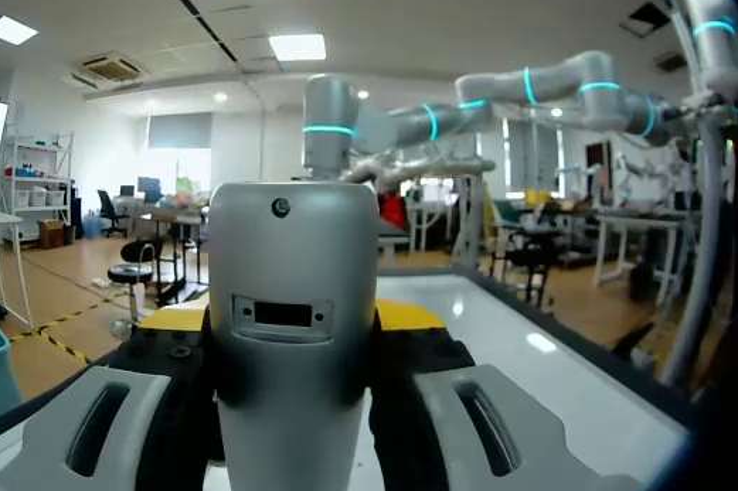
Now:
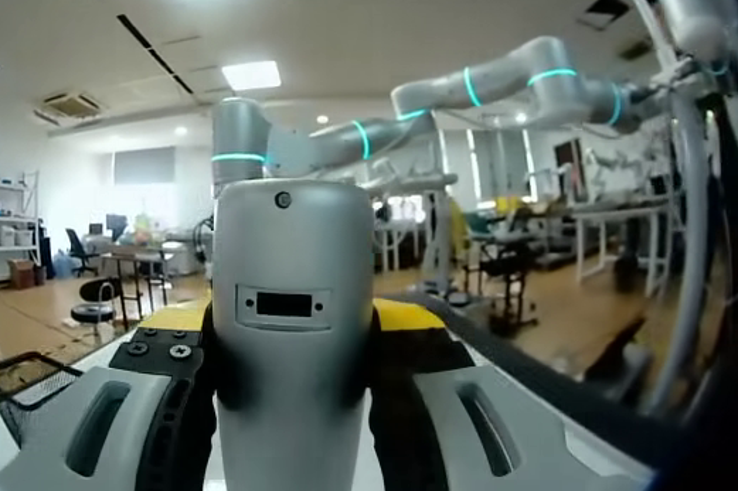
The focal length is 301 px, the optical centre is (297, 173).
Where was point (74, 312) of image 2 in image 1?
[111, 272]
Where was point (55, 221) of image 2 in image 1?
[88, 182]
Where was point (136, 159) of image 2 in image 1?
[172, 123]
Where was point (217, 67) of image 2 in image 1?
[264, 37]
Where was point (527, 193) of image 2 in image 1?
[555, 188]
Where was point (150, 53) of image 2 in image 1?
[198, 20]
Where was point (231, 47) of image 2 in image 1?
[281, 18]
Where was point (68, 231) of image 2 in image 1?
[100, 192]
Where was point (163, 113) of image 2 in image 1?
[204, 80]
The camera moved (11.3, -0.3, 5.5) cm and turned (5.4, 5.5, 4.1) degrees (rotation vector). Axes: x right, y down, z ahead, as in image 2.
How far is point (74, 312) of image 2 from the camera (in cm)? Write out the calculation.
Same point in image 1: (111, 272)
Lens distortion: too large to triangulate
Depth by eye ≈ 127.5 cm
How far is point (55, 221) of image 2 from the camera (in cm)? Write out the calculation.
Same point in image 1: (88, 182)
Lens distortion: too large to triangulate
Depth by eye ≈ 386.1 cm
